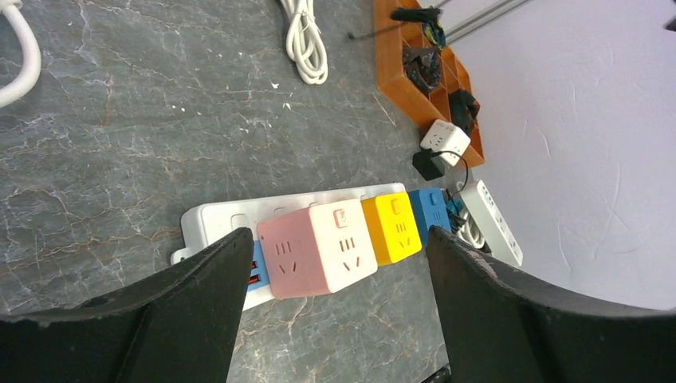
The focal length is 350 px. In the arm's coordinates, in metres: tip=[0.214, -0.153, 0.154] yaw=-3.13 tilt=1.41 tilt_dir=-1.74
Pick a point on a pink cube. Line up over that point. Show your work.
Pink cube: at (319, 247)
Going straight down, the gripper lands at: (179, 282)
Offset right in the picture ~ 0.048 m
Offset up in the picture ~ 0.017 m
Picture right, in the arm's axes = (cos(yaw), sin(yaw)) = (cos(-3.13), sin(-3.13)) = (-1.000, -0.012)
Picture up, in the arm's axes = (-sin(yaw), cos(yaw)) = (0.012, -1.000)
Move = offset right * picture right + offset up * picture up = 0.048 * (-1.000, -0.012) + 0.017 * (0.012, -1.000) = (-0.048, -0.018) m
Target = tip + move = (0.214, -0.153) + (-0.048, -0.018) = (0.166, -0.171) m
Length of the move = sqrt((-0.048)**2 + (-0.018)**2) = 0.051 m
Lined up to begin with (within 0.02 m)? 0.051 >= 0.02, so no
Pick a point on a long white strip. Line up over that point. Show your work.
Long white strip: at (214, 221)
Going straight down, the gripper lands at: (179, 282)
Offset right in the picture ~ 0.002 m
Offset up in the picture ~ 0.038 m
Picture right, in the arm's axes = (cos(yaw), sin(yaw)) = (cos(-3.13), sin(-3.13)) = (-1.000, -0.012)
Picture up, in the arm's axes = (-sin(yaw), cos(yaw)) = (0.012, -1.000)
Move = offset right * picture right + offset up * picture up = 0.002 * (-1.000, -0.012) + 0.038 * (0.012, -1.000) = (-0.002, -0.038) m
Target = tip + move = (0.214, -0.153) + (-0.002, -0.038) = (0.212, -0.191) m
Length of the move = sqrt((-0.002)**2 + (-0.038)**2) = 0.038 m
Lined up to begin with (within 0.02 m)? 0.038 >= 0.02, so no
